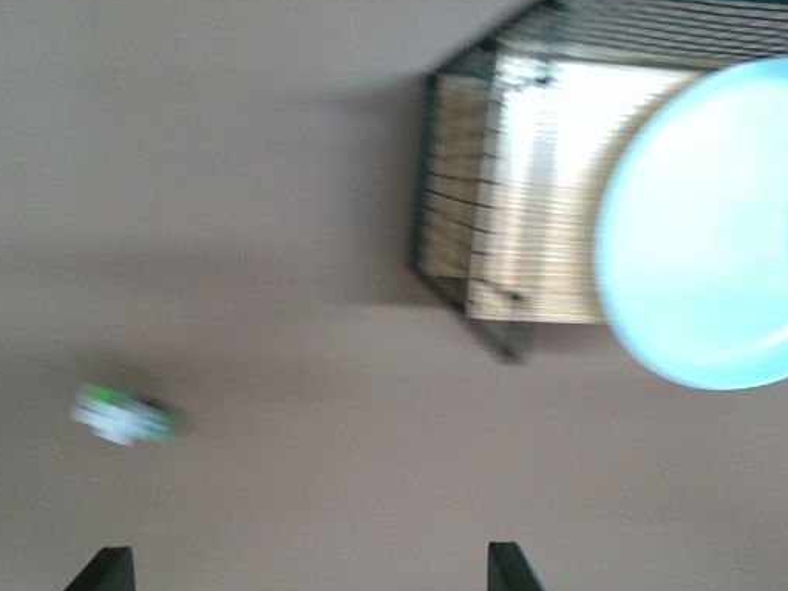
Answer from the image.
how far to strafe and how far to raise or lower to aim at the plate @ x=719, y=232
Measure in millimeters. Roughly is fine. Go 226 mm to the right and 104 mm up.
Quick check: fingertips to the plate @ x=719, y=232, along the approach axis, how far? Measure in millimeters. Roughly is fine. About 195 mm, forward only.
